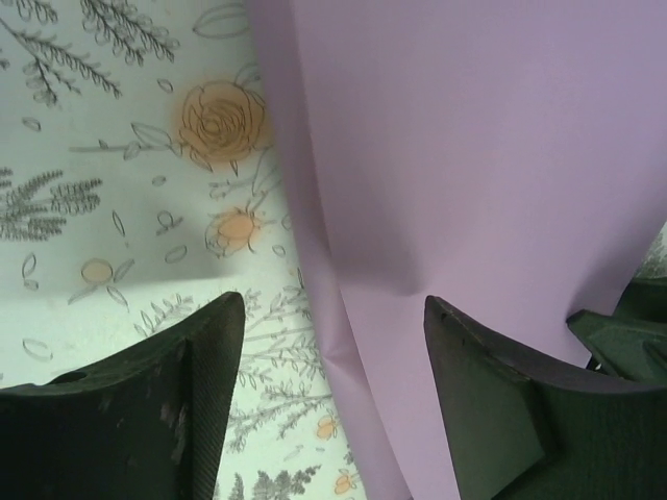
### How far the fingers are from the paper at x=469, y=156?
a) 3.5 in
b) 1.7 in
a

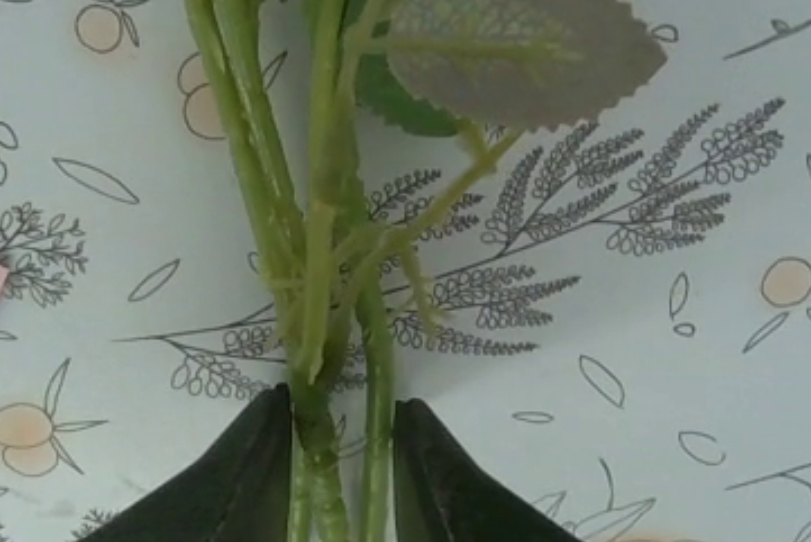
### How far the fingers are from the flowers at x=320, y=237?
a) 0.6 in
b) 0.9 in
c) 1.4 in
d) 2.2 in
c

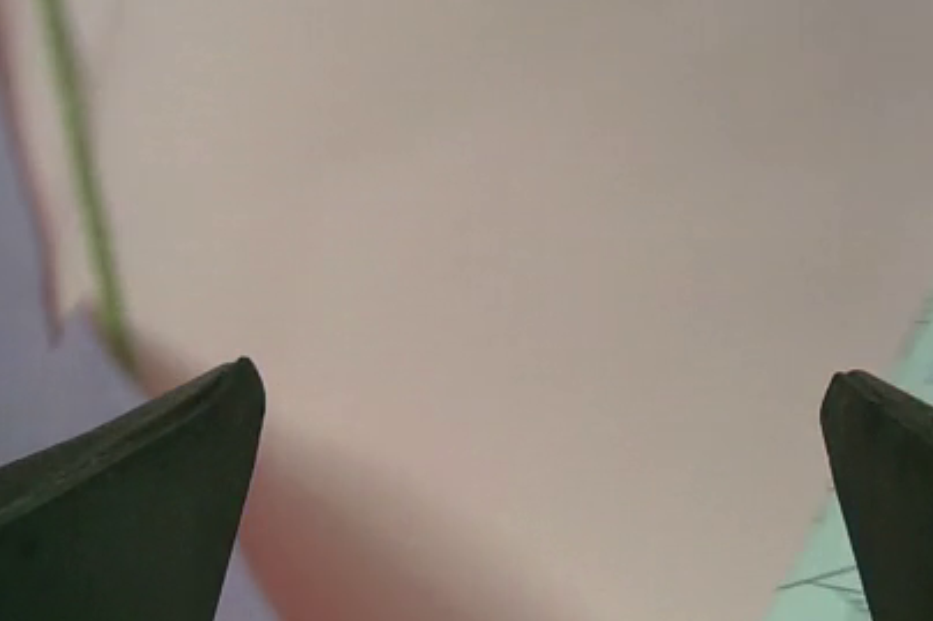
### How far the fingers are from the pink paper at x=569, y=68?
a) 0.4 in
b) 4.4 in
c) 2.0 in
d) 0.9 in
b

